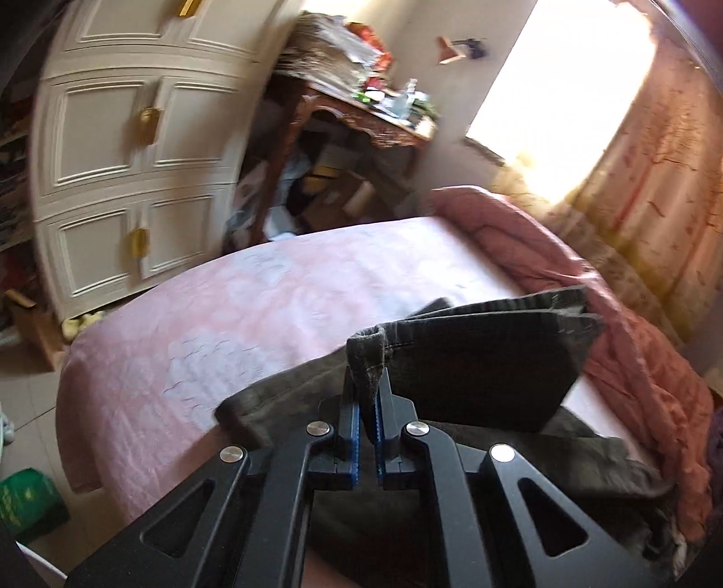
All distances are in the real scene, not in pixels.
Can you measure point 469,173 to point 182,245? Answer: 129.8 centimetres.
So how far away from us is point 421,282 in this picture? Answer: 38.9 centimetres.
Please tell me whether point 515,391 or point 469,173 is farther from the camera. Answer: Point 469,173.
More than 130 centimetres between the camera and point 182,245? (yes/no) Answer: No.
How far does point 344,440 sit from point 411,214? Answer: 113.5 centimetres.
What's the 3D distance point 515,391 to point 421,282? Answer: 26.5 centimetres.
